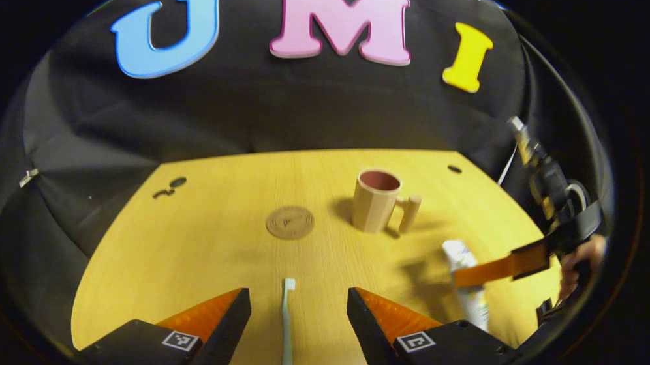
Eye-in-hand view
[request] Is the pale green toothbrush near (x=286, y=328) less than 10cm from the camera? (yes/no)
[reply] No.
[request] Work out which of the spot at (x=132, y=193) and the round coaster near (x=290, y=222) is closer to the camera.
[reply] Of the round coaster near (x=290, y=222) and the spot at (x=132, y=193), the one nearer the lens is the round coaster near (x=290, y=222).
[request] Please estimate how far the wooden table near (x=196, y=246) lies from the round coaster near (x=290, y=222). Use centimeters. No need to be exact.
[reply] The wooden table near (x=196, y=246) and the round coaster near (x=290, y=222) are 19cm apart.
[request] Estimate how far from the lens the beige cup near (x=374, y=201) is. Use centimeters. No need to be exact.
[reply] Measured from the camera, the beige cup near (x=374, y=201) is 32cm away.
[request] Is the wooden table near (x=196, y=246) out past 65cm from the camera? (yes/no)
[reply] No.
